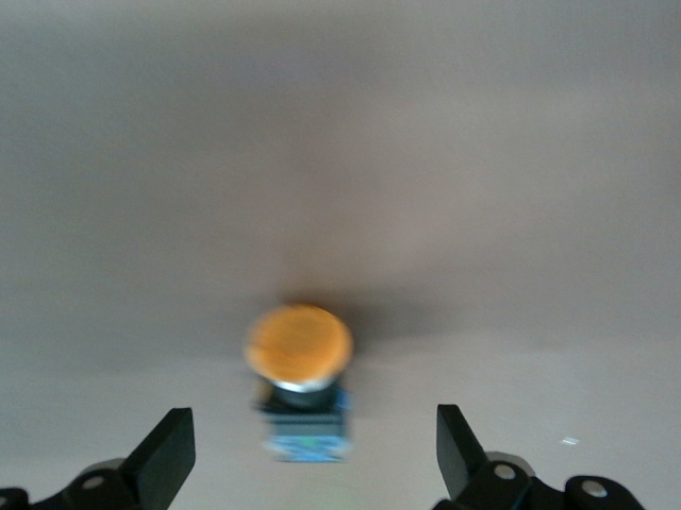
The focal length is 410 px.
**Given the spot at pixel (439, 378) and the spot at pixel (256, 291), return the one farther from the camera. Reply in plain English.**
It's the spot at pixel (439, 378).

**Given the spot at pixel (623, 441) and the spot at pixel (192, 316), return the one farther from the camera. Reply in plain English.**
It's the spot at pixel (623, 441).

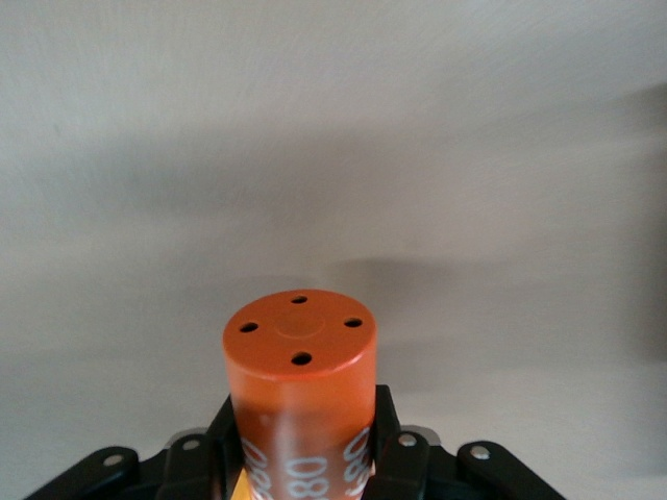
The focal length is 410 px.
**Given the spot at pixel (611, 58) and the spot at pixel (167, 278), return the one farther from the camera. Reply in plain English.**
It's the spot at pixel (167, 278).

**Given the spot at pixel (558, 305) and the spot at pixel (346, 92), return the one farther from the camera. Reply in plain English.**
It's the spot at pixel (558, 305).

